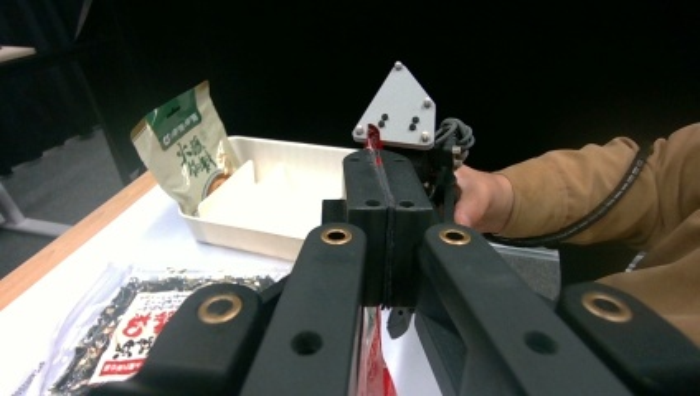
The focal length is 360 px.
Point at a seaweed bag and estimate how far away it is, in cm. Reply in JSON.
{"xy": [179, 136], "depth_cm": 43.3}
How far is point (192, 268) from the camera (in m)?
0.435
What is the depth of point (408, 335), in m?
0.354
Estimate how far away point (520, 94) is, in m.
0.751
